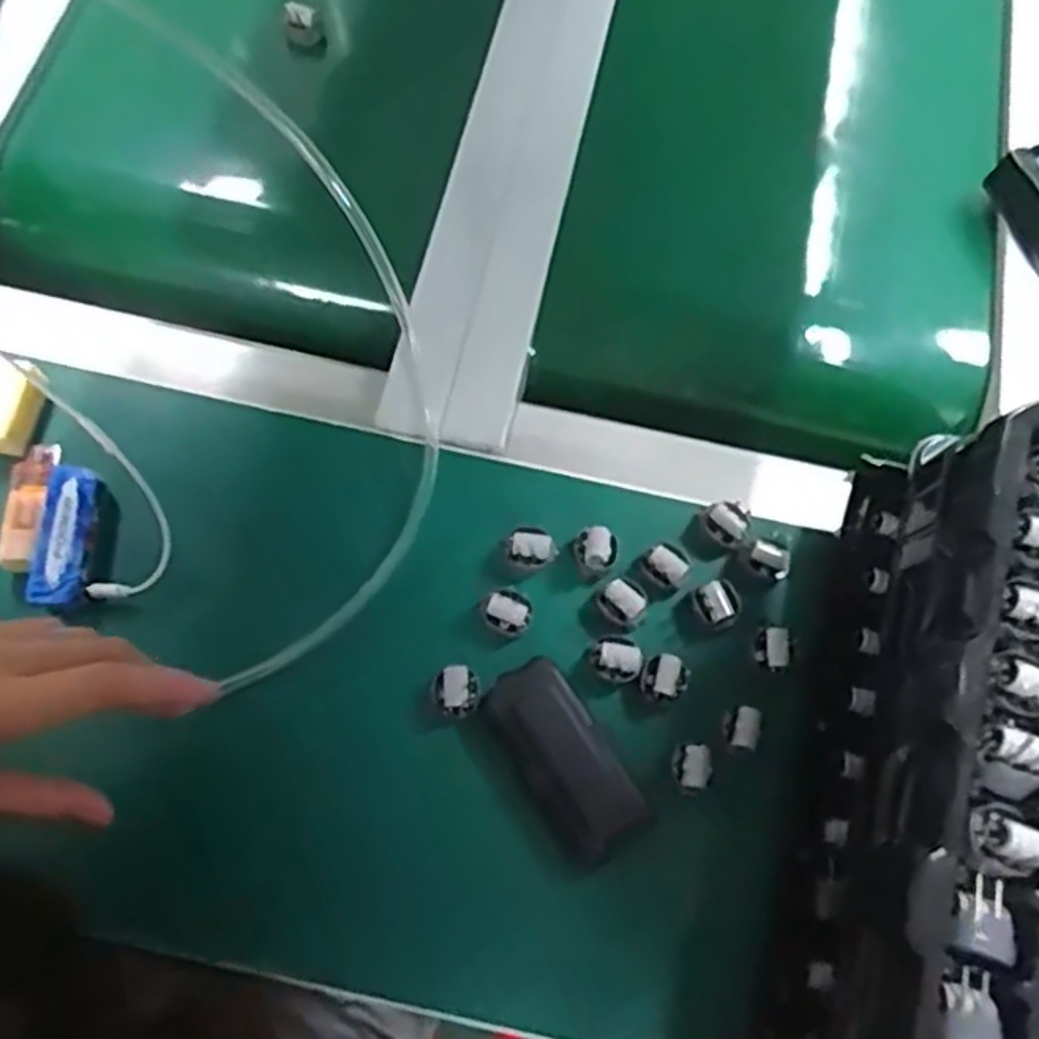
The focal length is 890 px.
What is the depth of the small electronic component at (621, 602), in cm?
49.5
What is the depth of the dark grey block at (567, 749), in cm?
46.9
